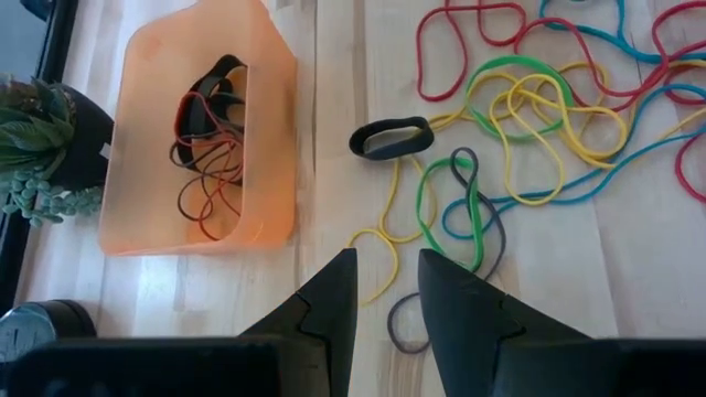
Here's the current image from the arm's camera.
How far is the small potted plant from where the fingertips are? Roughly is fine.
Approximately 32 centimeters
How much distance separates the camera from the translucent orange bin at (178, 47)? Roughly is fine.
Approximately 30 centimeters
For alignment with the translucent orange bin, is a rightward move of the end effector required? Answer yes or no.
No
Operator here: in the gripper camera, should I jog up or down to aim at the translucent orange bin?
Up
